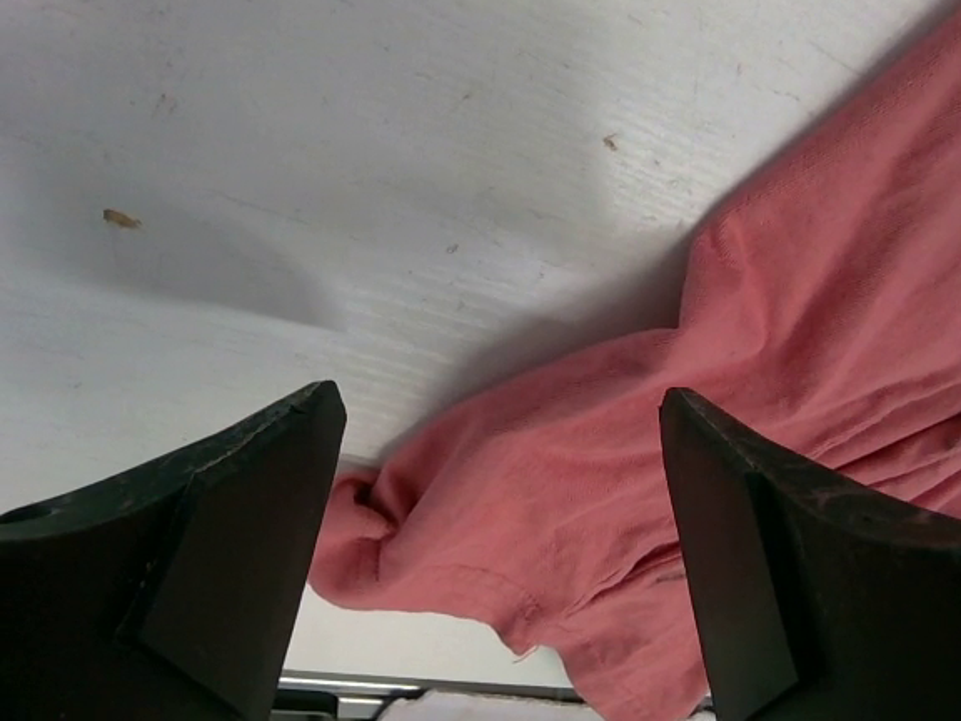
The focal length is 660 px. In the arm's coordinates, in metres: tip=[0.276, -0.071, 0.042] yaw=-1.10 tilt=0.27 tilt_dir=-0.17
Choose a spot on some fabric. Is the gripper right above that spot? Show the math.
Fabric: pixel (873, 319)
Going straight down, the gripper lands at: (483, 325)
Offset right in the image ≈ 0.103 m
Offset up in the image ≈ -0.001 m
Image right, in the arm's axes = (cos(yaw), sin(yaw)) = (cos(-1.10), sin(-1.10)) = (0.454, -0.891)
Image up, in the arm's axes = (-sin(yaw), cos(yaw)) = (0.891, 0.454)
Move = offset right × image right + offset up × image up = 0.103 × (0.454, -0.891) + (-0.001) × (0.891, 0.454) = (0.046, -0.092) m
Target = tip + move = (0.276, -0.071) + (0.046, -0.092) = (0.322, -0.163) m
Distance to move = √(0.046² + (-0.092)²) = 0.103 m
Lined up (within 0.02 m)? 0.103 ≥ 0.02, so no
